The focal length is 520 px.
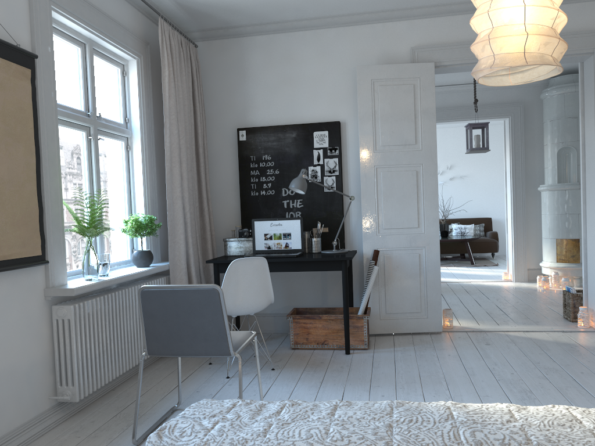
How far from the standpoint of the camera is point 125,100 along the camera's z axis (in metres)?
4.00

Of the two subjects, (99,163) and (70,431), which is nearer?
(70,431)

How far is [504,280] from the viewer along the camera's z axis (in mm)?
7387

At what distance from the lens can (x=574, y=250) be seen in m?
6.59

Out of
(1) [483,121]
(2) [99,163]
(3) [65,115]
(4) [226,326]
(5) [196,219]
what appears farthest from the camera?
(1) [483,121]

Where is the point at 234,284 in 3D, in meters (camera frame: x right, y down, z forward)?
(-0.43, 0.36, 3.51)

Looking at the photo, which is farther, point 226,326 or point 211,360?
point 211,360

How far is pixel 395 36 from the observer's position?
4.52 meters

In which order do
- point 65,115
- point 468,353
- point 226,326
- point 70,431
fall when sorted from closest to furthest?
point 226,326
point 70,431
point 65,115
point 468,353

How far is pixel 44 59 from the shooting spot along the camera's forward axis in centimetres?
288

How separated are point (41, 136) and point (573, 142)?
6.23 metres

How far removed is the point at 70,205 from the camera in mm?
3306

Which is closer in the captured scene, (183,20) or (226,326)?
(226,326)

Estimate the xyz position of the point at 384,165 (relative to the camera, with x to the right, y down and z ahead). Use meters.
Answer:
(0.75, -0.58, 4.45)

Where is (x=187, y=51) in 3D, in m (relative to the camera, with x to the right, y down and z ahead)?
(-0.95, -1.57, 4.45)

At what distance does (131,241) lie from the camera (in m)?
4.03

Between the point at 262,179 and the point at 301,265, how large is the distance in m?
1.08

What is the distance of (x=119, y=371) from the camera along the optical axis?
10.9 ft

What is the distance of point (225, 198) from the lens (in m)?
4.85

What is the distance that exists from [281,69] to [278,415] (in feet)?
12.8

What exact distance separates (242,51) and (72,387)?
324cm

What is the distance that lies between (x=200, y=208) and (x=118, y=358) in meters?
1.65

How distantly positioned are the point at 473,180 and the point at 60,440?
10138 millimetres
